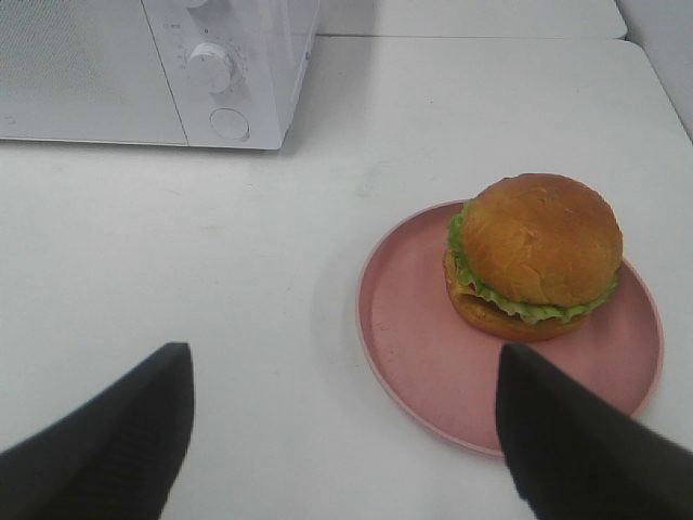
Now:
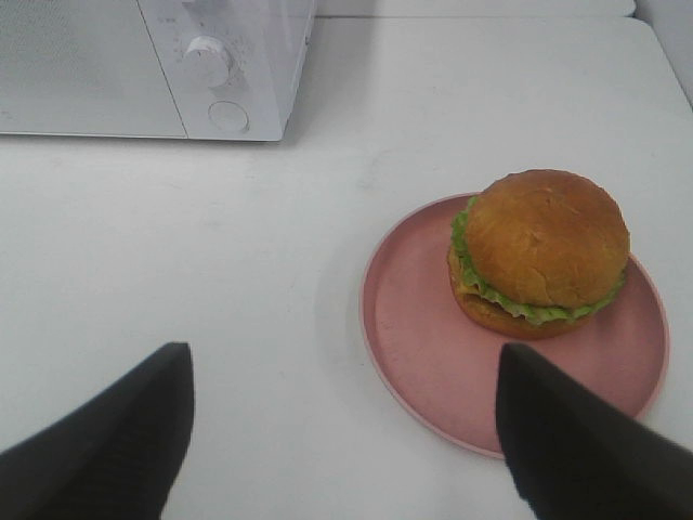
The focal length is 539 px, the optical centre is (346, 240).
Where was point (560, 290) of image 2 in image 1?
[554, 288]
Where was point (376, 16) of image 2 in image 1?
[375, 35]
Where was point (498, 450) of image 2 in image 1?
[497, 448]
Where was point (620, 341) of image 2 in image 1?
[615, 345]
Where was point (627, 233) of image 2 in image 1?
[620, 234]
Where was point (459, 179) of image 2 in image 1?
[455, 188]
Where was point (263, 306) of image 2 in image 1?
[259, 307]
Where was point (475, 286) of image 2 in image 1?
[471, 286]
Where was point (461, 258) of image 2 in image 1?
[457, 258]
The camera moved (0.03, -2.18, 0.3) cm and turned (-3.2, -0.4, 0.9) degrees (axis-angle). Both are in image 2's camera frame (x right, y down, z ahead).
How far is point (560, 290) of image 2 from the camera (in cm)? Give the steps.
Match in image 1: (554, 288)
Lens distortion: small
Without the rotation = (554, 288) rotated by (3.2, 0.4, -0.9) degrees = (558, 255)
Parallax in y = 255 − 290 = -35 px
Pixels from centre = 255 − 240 = 15 px
Depth = (focal length × move down − pixels from centre × move ahead) / parallax = (539 × (-2.18) − 15 × 0.3) / (-35) = (-1175.02 − 4.5) / (-35) = -1179.52 / (-35) = 33.7 cm
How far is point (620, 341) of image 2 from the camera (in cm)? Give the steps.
Match in image 1: (615, 345)
Lens distortion: small
Without the rotation = (615, 345) rotated by (3.2, 0.4, -0.9) degrees = (619, 310)
Parallax in y = 310 − 341 = -31 px
Pixels from centre = 310 − 240 = 70 px
Depth = (focal length × move down − pixels from centre × move ahead) / parallax = (539 × (-2.18) − 70 × 0.3) / (-31) = (-1175.02 − 21) / (-31) = -1196.02 / (-31) = 38.6 cm
